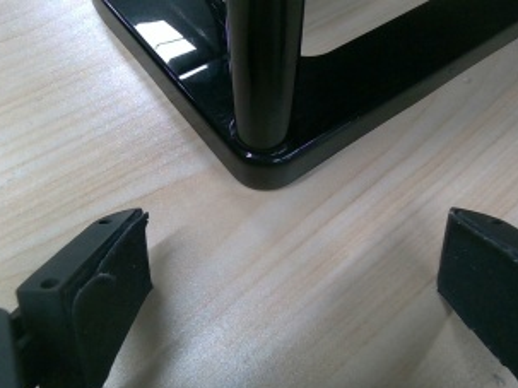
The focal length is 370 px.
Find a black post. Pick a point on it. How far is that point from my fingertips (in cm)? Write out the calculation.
Where the fingertips would meet: pixel (290, 229), depth ≈ 11.4 cm
Black post: pixel (264, 21), depth ≈ 7.3 cm
Ahead = object depth - fingertip depth = 7.3 - 11.4 = -4.1 cm
Right of the fingertips ≈ -0.8 cm
Down from the fingertips ≈ -4.4 cm
Distance = √(ahead² + right² + down²) = √((-4.1)² + (-0.8)² + (-4.4)²) = 6.1 cm
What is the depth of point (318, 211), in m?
0.11
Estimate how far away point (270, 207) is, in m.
0.11
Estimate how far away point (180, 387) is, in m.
0.09
